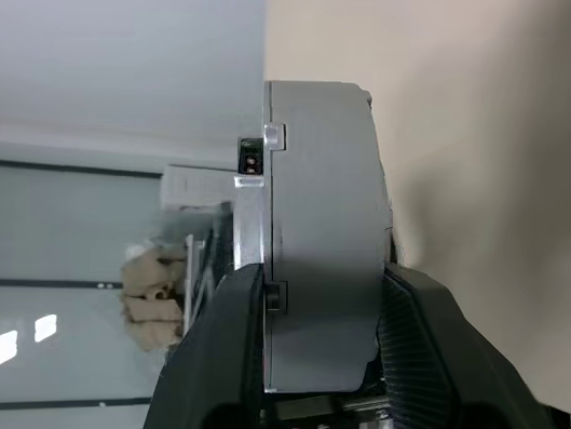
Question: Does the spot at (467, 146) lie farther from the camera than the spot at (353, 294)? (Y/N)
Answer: Y.

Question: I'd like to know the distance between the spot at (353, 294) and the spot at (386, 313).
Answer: 8 mm.

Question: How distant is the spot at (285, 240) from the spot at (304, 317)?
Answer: 17 mm.

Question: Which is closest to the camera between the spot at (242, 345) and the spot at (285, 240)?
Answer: The spot at (242, 345).

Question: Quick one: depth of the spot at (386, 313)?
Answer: 89 mm.

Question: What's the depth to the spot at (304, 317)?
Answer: 92 mm.

